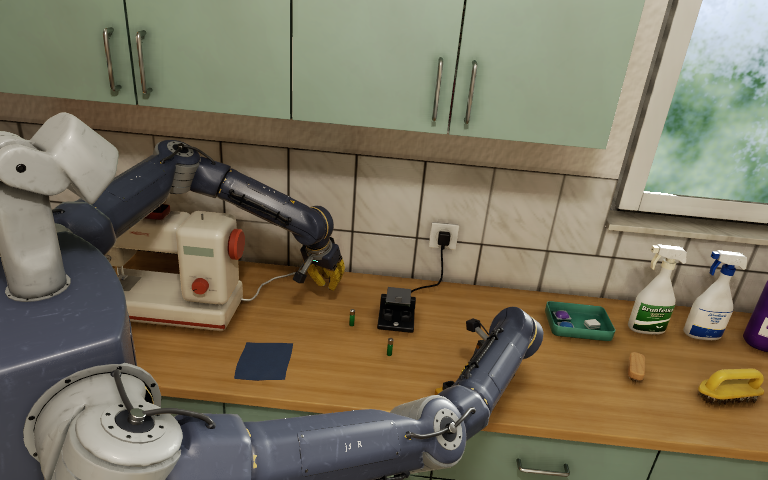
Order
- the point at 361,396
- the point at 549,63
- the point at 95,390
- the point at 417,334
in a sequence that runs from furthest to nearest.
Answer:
the point at 417,334
the point at 361,396
the point at 549,63
the point at 95,390

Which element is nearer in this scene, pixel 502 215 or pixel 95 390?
pixel 95 390

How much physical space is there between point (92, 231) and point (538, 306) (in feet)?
4.027

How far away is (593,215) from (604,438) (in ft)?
2.184

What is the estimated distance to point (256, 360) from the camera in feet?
4.466

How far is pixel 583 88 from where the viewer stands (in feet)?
3.833

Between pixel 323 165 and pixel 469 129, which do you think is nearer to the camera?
pixel 469 129

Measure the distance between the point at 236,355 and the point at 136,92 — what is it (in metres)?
0.656

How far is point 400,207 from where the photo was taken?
1.671 metres

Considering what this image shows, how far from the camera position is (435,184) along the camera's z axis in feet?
5.351

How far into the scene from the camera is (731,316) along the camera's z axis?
5.622 ft

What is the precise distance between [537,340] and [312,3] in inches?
31.84

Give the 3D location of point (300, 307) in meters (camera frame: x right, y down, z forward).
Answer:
(-0.237, 0.191, 1.579)

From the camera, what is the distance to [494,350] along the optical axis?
3.299 ft

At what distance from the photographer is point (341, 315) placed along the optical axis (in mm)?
1559

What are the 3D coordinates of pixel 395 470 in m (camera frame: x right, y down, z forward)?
(0.016, 0.314, 0.760)

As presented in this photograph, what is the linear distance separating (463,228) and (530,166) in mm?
267

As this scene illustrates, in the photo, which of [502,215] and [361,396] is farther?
[502,215]

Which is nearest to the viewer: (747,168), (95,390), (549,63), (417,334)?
(95,390)

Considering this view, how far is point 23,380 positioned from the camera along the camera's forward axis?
0.562 m

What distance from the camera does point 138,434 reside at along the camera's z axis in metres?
0.539

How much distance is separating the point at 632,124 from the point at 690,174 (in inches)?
10.75

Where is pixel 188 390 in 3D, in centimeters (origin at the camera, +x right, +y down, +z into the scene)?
(-44.1, 34.0, 125.8)
